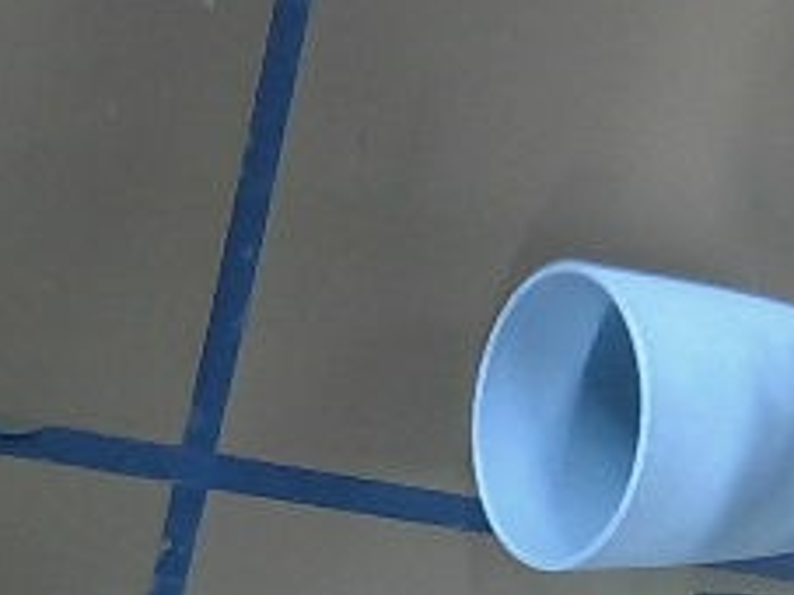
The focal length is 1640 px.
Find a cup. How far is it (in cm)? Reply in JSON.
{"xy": [666, 421], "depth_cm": 38.6}
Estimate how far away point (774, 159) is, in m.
0.460
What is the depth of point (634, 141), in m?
0.444
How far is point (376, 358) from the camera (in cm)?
43.2
